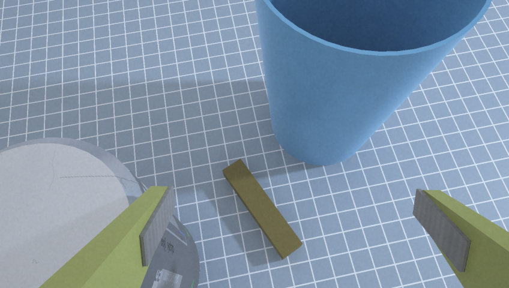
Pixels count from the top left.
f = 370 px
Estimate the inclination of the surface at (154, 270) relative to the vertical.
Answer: 0 degrees
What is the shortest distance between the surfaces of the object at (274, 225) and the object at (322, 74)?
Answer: 2.7 centimeters
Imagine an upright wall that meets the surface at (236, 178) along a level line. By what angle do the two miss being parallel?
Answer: 90 degrees
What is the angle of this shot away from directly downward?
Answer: 24 degrees
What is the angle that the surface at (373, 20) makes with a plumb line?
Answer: 5 degrees
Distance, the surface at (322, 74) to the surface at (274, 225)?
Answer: 10.6 centimeters
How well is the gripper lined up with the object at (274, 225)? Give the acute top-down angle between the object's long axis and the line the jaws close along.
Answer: 54 degrees
